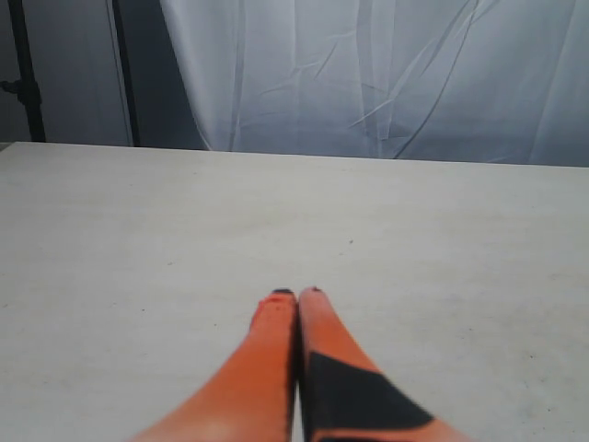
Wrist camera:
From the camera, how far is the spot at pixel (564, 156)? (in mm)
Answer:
Somewhere near 751 mm.
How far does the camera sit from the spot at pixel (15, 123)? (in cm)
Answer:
Depth: 79.9 cm.
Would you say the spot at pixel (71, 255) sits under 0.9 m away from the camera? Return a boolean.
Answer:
true
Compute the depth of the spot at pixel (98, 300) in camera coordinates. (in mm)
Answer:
I'd say 390 mm.
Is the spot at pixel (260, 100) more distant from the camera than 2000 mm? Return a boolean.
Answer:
false
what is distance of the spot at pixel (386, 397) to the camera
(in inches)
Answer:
I'd say 2.8 in.
